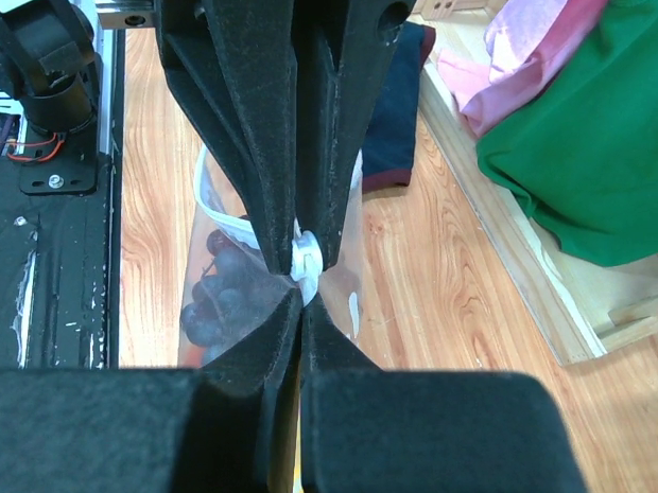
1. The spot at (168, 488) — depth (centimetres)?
2.9
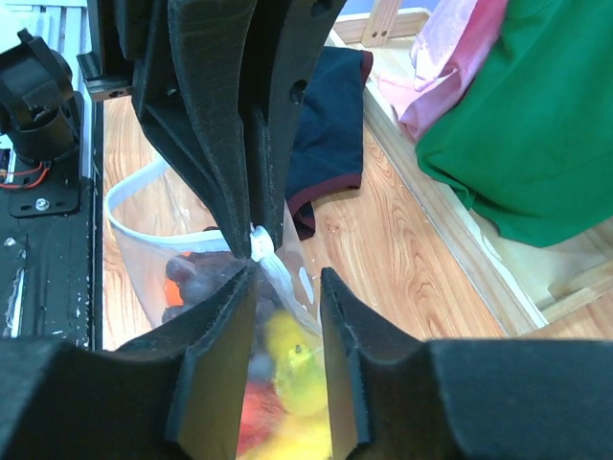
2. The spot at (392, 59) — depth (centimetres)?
68.0
